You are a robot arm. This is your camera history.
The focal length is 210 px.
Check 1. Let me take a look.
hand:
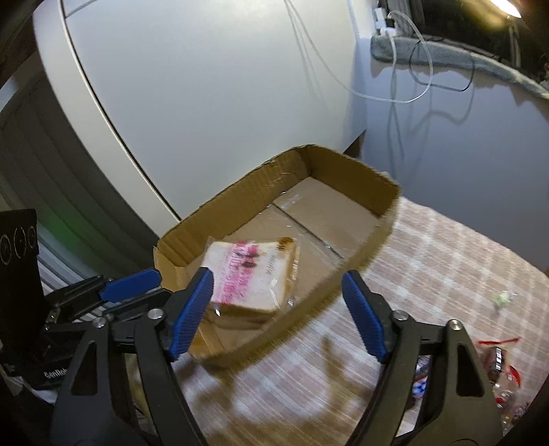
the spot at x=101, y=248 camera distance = 314 mm
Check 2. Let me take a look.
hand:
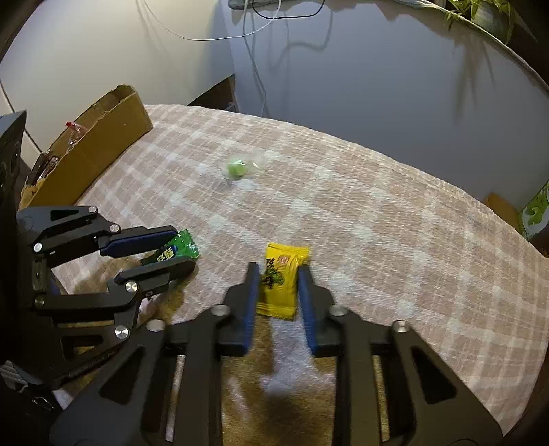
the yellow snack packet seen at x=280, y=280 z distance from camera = 115 mm
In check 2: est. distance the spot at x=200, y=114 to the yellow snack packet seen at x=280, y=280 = 230 mm
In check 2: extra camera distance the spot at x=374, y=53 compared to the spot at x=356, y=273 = 236 mm
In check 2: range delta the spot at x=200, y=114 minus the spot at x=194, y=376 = 194 mm
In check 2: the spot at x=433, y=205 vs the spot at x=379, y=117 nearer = the spot at x=433, y=205
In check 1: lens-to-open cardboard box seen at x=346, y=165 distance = 250 mm
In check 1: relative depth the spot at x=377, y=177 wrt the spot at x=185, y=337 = 144 mm
